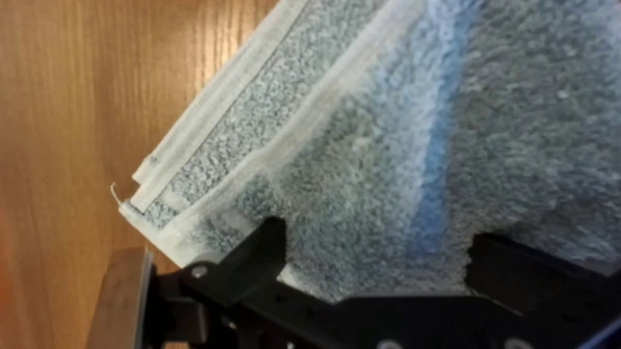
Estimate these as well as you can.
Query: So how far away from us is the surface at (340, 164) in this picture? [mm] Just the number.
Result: 131
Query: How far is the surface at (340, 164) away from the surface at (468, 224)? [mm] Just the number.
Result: 53
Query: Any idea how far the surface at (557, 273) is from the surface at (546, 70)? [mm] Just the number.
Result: 60
